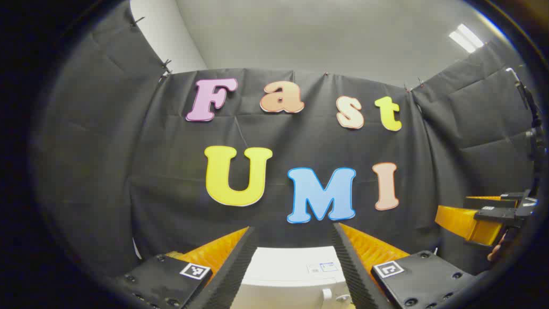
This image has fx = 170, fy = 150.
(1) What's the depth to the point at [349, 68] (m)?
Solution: That's 1.937m.
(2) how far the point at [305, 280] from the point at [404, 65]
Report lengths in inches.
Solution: 108.9in or so.
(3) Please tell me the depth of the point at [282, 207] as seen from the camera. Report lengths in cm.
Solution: The camera is 76.3cm from the point at [282, 207].
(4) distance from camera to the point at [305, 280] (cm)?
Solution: The camera is 33.3cm from the point at [305, 280].
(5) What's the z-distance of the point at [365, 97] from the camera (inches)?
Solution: Maybe 37.5in.
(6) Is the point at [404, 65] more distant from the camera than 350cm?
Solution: no
